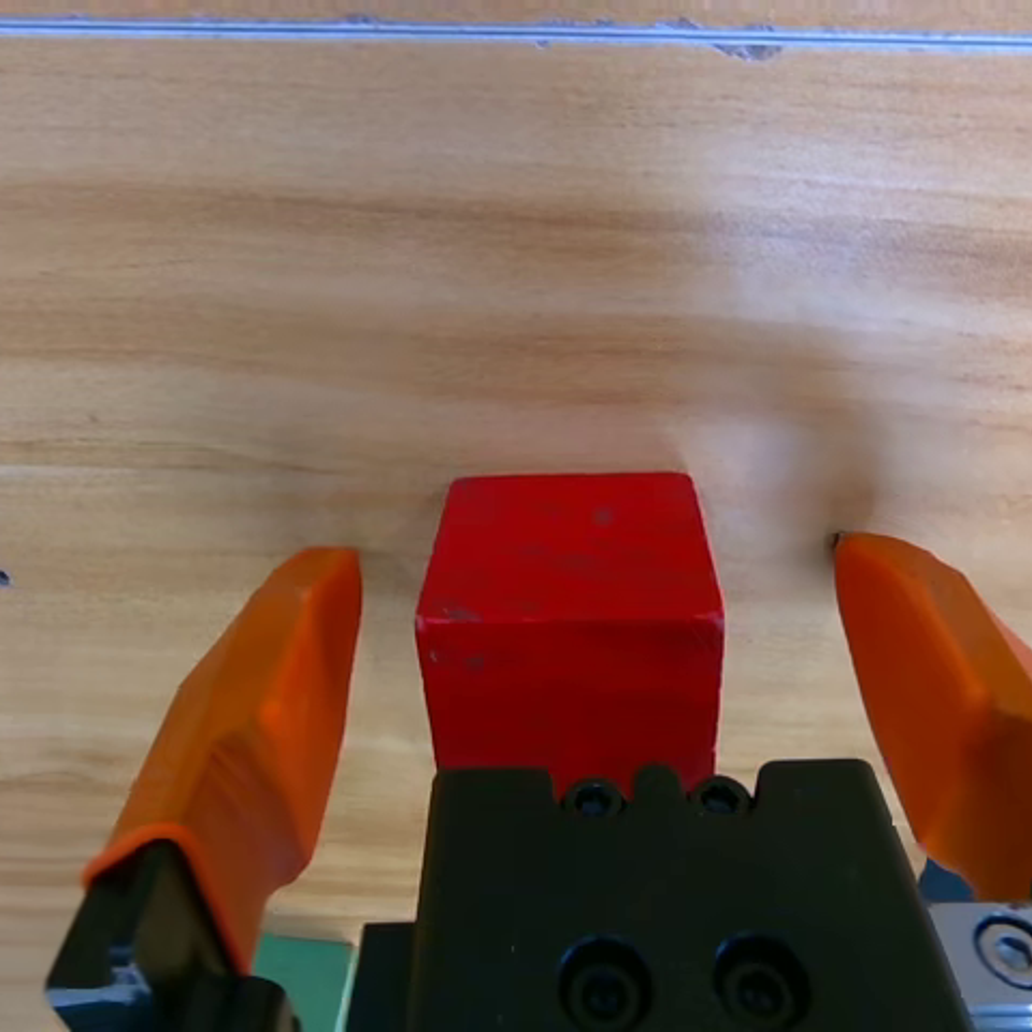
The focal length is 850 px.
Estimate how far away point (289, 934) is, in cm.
20.9
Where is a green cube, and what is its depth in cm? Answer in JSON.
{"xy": [306, 979], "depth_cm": 20.3}
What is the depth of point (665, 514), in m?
0.130
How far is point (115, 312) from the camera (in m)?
0.130
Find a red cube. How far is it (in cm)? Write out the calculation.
Position in the image: (570, 613)
Opposite edges: (416, 632), (723, 632)
Apparent size = 723 - 416 = 307 px
Actual size ≈ 3.9 cm
Distance = focal length × actual size / apparent size = 850 × 3.9 / 307 = 10.8 cm
